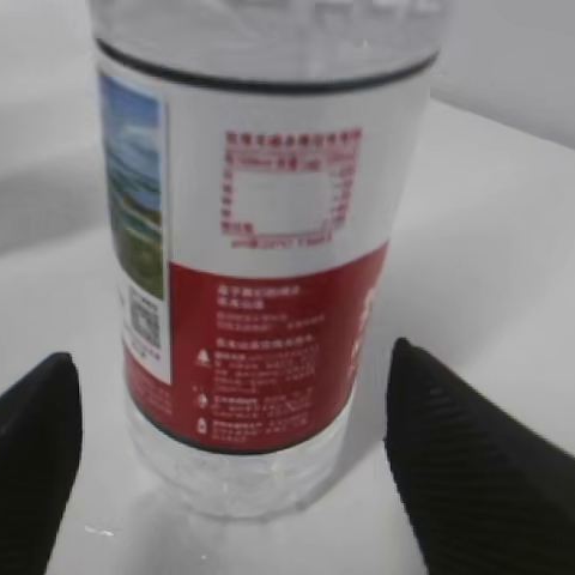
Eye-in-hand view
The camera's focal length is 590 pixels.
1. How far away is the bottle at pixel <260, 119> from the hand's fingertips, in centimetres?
~5.7 centimetres.
